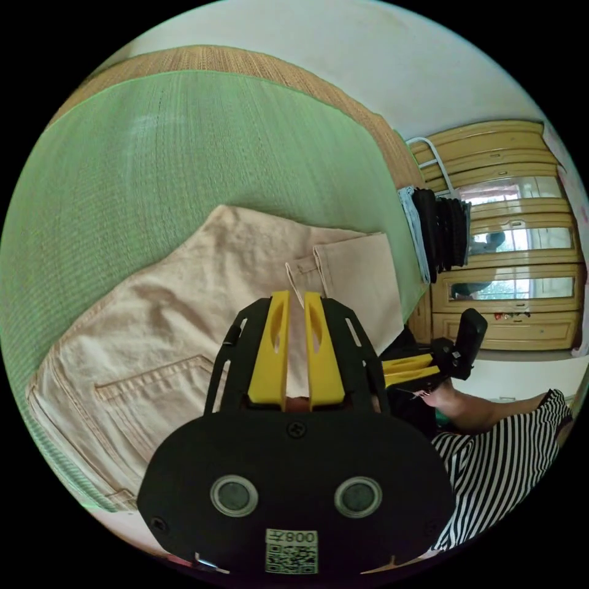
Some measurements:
Along the viewing direction, how far away is the spot at pixel column 278, row 425 (inches)? Digits only.
Answer: 1.9
Along the viewing direction, how far away is the spot at pixel column 312, row 439 (inches)? Digits only.
Answer: 1.8
Along the viewing direction, how far away is the spot at pixel column 316, row 443 (inches)? Digits only.
Answer: 1.7
Along the viewing direction, how far away is the spot at pixel column 275, row 444 (inches)? Digits only.
Answer: 1.7
Next, the distance between the spot at pixel column 312, row 439 and the spot at pixel column 275, row 444. Answer in inches. Digits only.
Answer: 0.5
